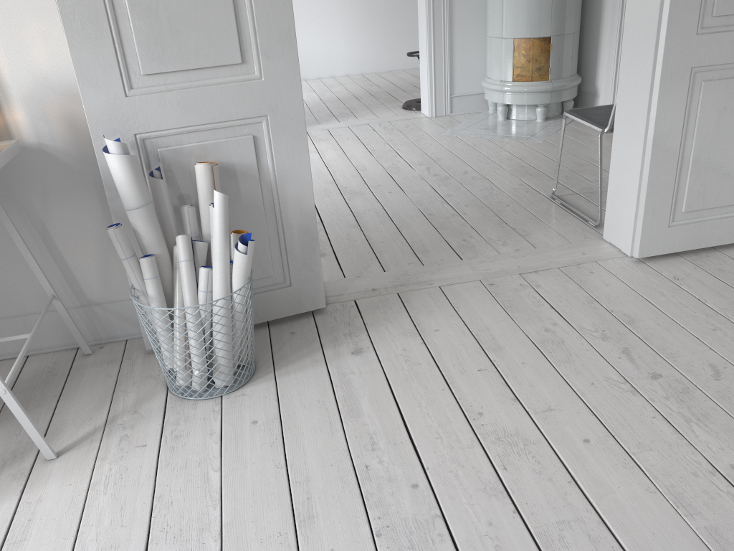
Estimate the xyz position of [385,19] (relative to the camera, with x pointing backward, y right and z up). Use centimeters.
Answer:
(-765, 23, 306)

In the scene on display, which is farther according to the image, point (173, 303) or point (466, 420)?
point (173, 303)

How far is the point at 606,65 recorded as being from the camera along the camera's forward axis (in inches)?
189

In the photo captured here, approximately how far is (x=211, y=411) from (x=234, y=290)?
1.23 feet

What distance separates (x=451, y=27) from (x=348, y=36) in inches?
111

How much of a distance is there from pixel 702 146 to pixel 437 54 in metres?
3.09

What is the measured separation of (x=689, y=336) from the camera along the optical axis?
83.8 inches

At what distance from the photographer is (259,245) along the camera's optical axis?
224 centimetres

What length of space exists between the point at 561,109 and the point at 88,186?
4039 mm

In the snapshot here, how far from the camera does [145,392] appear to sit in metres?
2.06

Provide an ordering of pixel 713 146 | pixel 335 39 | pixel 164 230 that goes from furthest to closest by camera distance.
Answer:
pixel 335 39 > pixel 713 146 > pixel 164 230

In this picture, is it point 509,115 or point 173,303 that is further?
point 509,115

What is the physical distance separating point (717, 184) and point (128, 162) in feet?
7.27

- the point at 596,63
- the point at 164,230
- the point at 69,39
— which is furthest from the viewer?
the point at 596,63

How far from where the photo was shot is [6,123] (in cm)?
200

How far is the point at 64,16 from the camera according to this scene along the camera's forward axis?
1771 millimetres

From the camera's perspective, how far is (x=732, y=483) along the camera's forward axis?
154cm

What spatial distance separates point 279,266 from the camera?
231cm

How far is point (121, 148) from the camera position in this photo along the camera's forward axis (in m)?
1.86

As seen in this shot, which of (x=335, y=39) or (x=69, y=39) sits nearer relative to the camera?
(x=69, y=39)

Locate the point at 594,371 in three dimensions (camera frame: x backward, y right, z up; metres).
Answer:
(-1.99, 0.71, -0.31)

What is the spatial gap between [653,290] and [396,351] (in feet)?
3.42

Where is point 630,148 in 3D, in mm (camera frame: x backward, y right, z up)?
(-2580, 1069, 504)
